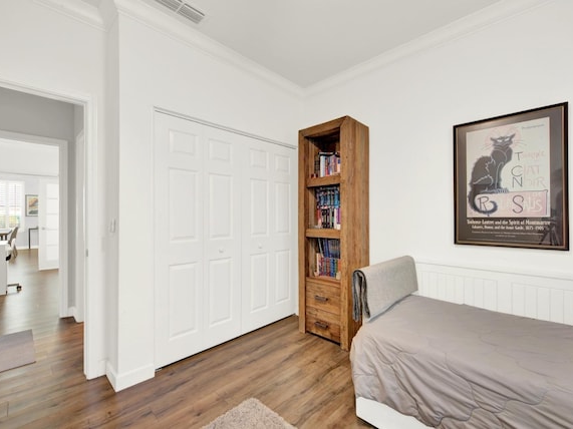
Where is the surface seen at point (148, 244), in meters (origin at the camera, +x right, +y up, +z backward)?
(-1.02, -0.22, -2.03)

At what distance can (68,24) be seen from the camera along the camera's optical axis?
6.49 ft

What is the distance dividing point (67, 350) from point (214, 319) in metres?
1.31

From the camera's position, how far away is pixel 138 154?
199 centimetres

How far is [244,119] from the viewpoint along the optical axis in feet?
8.75

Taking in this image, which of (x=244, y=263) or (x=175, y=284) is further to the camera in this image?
(x=244, y=263)

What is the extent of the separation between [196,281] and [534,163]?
268 centimetres

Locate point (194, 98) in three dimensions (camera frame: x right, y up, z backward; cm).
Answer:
(-77, 98, -230)

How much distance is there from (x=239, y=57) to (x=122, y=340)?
2.57 meters

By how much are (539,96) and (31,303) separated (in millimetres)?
5863

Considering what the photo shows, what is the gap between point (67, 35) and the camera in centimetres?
197

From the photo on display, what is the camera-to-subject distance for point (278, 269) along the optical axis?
3028 mm

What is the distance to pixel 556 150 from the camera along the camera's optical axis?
1.67 meters

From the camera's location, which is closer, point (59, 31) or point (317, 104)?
point (59, 31)

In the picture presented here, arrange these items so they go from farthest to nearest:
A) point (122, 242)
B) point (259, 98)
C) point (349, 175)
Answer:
point (259, 98) > point (349, 175) > point (122, 242)

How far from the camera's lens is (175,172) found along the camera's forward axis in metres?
2.21

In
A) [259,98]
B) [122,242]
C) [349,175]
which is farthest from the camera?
[259,98]

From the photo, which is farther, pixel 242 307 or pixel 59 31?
pixel 242 307

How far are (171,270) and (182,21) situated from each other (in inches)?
77.4

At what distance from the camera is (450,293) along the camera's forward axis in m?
2.12

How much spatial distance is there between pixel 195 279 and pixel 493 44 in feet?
9.75

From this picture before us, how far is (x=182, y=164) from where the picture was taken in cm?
224

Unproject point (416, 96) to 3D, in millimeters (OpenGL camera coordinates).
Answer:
(1164, 1046, -2326)
